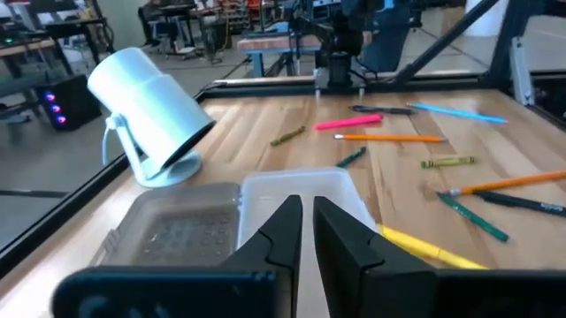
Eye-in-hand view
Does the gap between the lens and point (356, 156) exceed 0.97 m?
no
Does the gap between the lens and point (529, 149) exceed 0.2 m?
yes
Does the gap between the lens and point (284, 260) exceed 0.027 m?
yes
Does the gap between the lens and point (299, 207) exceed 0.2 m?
no
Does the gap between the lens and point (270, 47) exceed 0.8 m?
yes
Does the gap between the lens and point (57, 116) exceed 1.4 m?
yes
